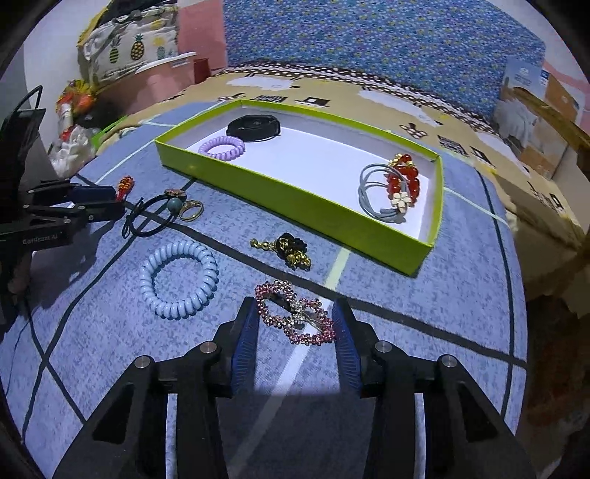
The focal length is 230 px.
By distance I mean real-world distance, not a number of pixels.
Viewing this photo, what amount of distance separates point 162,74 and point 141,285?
1.10 metres

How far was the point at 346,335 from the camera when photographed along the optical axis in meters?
0.09

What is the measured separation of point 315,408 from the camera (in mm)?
91

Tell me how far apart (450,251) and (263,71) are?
117.8 cm

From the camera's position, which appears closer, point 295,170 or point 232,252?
point 232,252

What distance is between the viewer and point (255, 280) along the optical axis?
0.13 metres

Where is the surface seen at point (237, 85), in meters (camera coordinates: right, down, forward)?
(-0.220, -0.635, 0.707)

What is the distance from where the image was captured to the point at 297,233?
158 mm

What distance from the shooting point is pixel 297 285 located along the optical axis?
0.13 metres

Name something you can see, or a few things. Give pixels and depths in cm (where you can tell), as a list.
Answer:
- pale blue spiral hair tie (178, 278)
- lilac spiral hair tie (221, 147)
- gold ring (191, 210)
- pink rhinestone hair clip (295, 317): 11.9 cm
- small black-and-gold trinket (289, 249): 13.9 cm
- lime-green tray (295, 198): 14.7 cm

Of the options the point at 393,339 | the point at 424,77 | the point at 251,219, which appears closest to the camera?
the point at 393,339

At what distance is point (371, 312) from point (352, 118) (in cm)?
53.2

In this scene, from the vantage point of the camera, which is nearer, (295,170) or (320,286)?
(320,286)

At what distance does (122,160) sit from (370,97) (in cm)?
80.8

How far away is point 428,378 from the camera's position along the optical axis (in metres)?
0.06

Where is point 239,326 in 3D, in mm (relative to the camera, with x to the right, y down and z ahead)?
(-23, 34, 92)

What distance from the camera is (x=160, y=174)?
0.678 feet

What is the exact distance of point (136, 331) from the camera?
0.11 m
